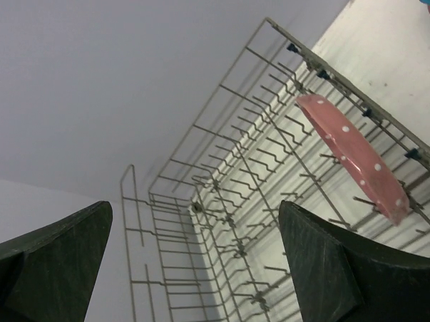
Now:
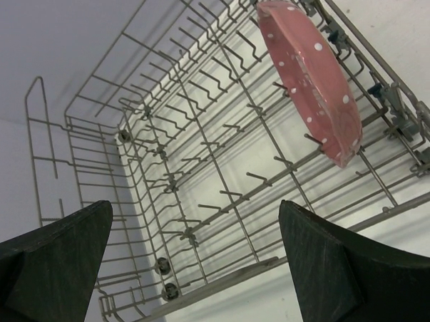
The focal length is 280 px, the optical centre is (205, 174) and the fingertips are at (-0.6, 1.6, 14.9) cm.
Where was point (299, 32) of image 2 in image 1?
[328, 119]
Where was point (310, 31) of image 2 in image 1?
[337, 118]
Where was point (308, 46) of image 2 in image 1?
[337, 129]
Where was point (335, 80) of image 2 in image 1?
[365, 153]
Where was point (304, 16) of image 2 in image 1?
[332, 106]
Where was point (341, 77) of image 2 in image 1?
[371, 149]
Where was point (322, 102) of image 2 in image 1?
[357, 171]
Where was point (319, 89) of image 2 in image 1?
[352, 161]
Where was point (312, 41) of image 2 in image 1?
[340, 125]
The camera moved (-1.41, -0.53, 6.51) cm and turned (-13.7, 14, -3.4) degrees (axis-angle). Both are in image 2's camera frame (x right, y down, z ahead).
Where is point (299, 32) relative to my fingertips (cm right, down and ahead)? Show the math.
Match in image 1: (328, 119)
Lens distortion: small
Corrected for the turn = (328, 119) rotated by (13.7, -14, 3.4) degrees = (264, 57)
Disparity in x = 264 − 299 = -35 px
Pixels from centre = 264 − 205 = 59 px
Depth = (focal length × move right − pixels from centre × move ahead) ÷ disparity = (280 × (-1.41) − 59 × 6.51) ÷ (-35) = (-394.8 − 384.09) ÷ (-35) = -778.89 ÷ (-35) = 22.3 cm
Right of the camera ≈ 7.6 cm
Down from the camera ≈ -11.5 cm
Offset = (right, down, depth) − fingertips = (7.6, -11.5, 22.3) − (-0.6, 1.6, 14.9) = (8.2, -13.1, 7.4) cm
Would closing now pinch that exact spot? no
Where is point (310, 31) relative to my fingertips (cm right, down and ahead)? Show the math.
Match in image 1: (337, 118)
Lens distortion: small
Corrected for the turn = (337, 118) rotated by (13.7, -14, 3.4) degrees = (272, 57)
Disparity in x = 272 − 310 = -38 px
Pixels from centre = 272 − 205 = 67 px
Depth = (focal length × move right − pixels from centre × move ahead) ÷ disparity = (280 × (-1.41) − 67 × 6.51) ÷ (-38) = (-394.8 − 436.17) ÷ (-38) = -830.97 ÷ (-38) = 21.9 cm
Right of the camera ≈ 8.4 cm
Down from the camera ≈ -11.3 cm
Offset = (right, down, depth) − fingertips = (8.4, -11.3, 21.9) − (-0.6, 1.6, 14.9) = (9.0, -12.9, 7.0) cm
Would closing now pinch that exact spot? no
